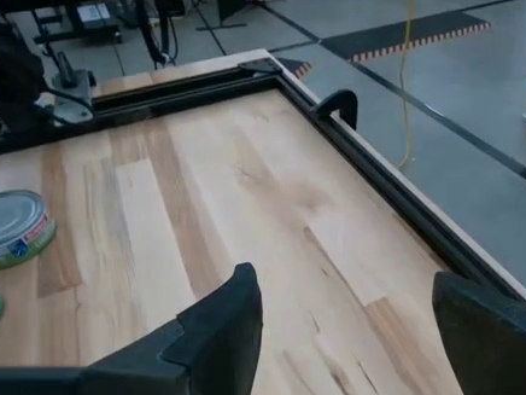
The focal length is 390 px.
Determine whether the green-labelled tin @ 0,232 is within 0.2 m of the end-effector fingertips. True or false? False
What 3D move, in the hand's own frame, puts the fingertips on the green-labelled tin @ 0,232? Left by 0.313 m; down by 0.086 m; forward by 0.247 m
